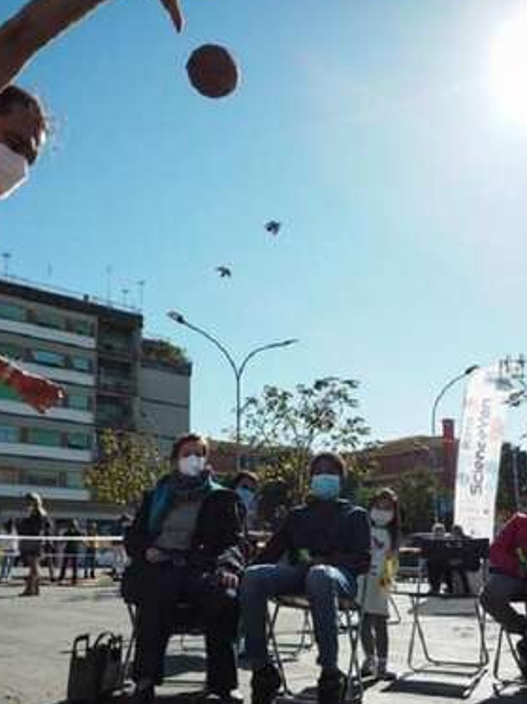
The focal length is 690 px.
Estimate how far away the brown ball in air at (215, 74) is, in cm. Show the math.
Opposite edges: (212, 43), (212, 99)
True size ≈ 21.3 cm
Size in pixels = 99 - 43 = 56 px
Depth = focal length · true size / size in pixels = 690 · 21.3 / 56 = 262.4 cm
